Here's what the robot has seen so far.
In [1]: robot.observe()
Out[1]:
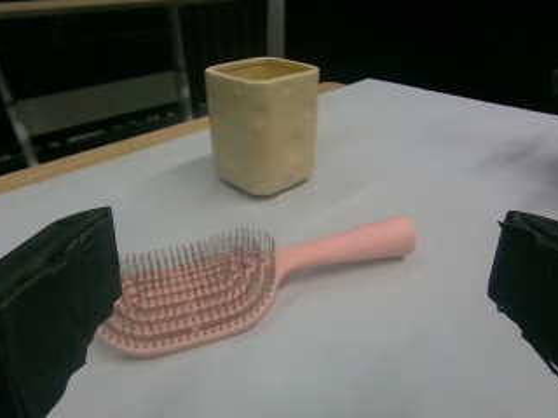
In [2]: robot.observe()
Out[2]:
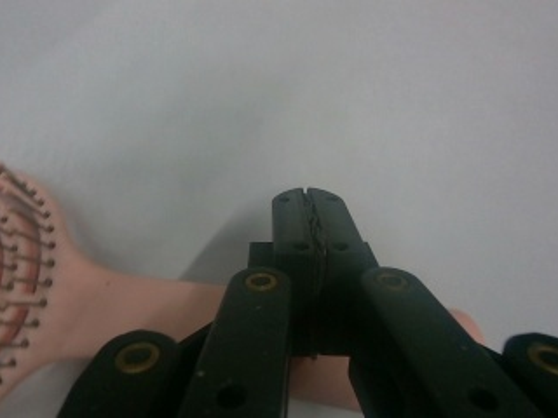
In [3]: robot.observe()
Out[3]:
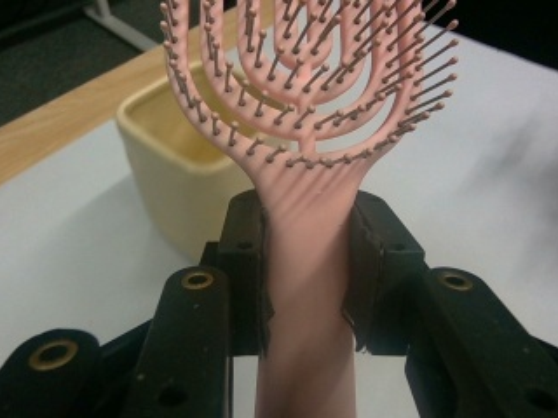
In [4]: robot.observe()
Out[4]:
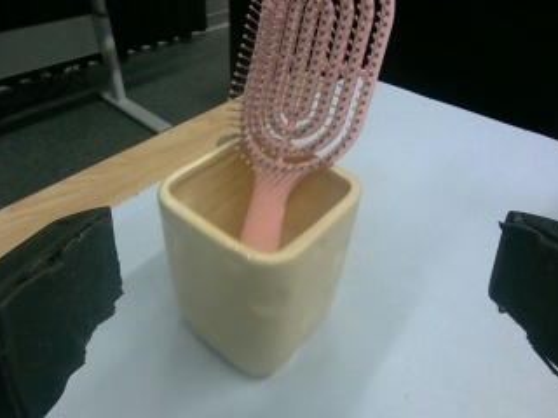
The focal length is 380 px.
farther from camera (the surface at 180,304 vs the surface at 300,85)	the surface at 180,304
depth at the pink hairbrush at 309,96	193mm
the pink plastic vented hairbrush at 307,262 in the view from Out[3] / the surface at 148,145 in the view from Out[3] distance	138mm
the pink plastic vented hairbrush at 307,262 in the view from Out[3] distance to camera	92mm
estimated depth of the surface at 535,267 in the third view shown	299mm
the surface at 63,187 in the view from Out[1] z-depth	384mm
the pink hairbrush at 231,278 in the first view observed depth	251mm
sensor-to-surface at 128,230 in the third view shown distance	293mm
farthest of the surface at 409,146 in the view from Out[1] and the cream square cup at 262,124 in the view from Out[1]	the surface at 409,146 in the view from Out[1]
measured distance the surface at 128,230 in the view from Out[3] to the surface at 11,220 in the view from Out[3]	94mm
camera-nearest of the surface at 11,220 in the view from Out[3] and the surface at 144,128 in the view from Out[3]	the surface at 144,128 in the view from Out[3]
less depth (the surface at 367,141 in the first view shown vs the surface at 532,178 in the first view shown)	the surface at 532,178 in the first view shown
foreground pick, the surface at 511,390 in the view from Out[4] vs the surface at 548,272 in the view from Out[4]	the surface at 548,272 in the view from Out[4]
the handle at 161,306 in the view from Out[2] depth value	93mm
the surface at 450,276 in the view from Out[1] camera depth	275mm
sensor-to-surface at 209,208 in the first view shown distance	351mm
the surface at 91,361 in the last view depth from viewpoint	229mm
